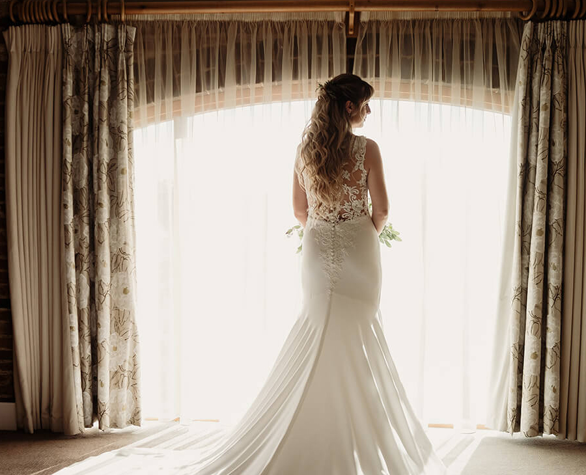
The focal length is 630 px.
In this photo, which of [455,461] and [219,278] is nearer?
[455,461]

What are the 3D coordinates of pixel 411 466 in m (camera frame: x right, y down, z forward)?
(0.49, 0.94, 2.51)

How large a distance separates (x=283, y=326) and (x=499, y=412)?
1.40 metres

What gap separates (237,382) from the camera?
392 cm

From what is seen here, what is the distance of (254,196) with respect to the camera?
12.9 feet

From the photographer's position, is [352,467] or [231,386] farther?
[231,386]

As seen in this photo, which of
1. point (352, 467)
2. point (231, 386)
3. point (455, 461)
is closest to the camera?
point (352, 467)

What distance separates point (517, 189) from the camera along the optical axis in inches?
141

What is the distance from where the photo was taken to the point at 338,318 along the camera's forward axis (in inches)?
105

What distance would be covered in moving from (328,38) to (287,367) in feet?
6.97

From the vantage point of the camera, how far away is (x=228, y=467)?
2.59m

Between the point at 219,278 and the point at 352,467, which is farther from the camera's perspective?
the point at 219,278

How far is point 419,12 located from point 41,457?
3.29m

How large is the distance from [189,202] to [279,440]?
189 cm

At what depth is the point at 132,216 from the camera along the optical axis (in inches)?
153

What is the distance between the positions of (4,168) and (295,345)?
7.87ft

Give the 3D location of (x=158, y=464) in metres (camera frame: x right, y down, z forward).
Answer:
(-0.67, 1.14, 3.16)

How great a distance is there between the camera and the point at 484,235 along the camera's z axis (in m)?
3.78

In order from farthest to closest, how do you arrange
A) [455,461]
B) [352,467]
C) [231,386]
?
[231,386]
[455,461]
[352,467]

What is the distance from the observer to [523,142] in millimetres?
3585

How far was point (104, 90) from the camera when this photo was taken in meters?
3.88

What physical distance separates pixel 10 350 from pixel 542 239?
3.30m

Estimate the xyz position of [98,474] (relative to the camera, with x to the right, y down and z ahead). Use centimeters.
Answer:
(-93, 114, 303)
